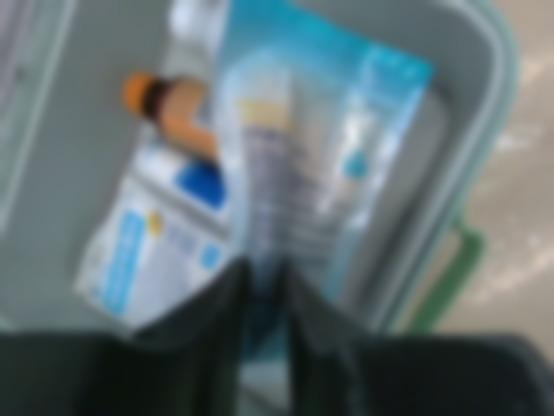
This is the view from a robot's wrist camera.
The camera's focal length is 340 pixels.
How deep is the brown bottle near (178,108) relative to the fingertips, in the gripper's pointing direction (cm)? 9.5 centimetres ahead.
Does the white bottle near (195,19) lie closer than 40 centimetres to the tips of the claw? Yes.
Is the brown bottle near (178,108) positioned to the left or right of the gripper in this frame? The brown bottle near (178,108)? left.
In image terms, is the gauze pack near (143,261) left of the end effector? Yes.
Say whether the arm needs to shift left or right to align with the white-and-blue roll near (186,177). Should be left.
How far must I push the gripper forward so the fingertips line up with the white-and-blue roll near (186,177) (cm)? Looks like 7.6 centimetres.
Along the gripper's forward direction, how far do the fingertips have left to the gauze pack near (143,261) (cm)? Around 5.1 centimetres to go.
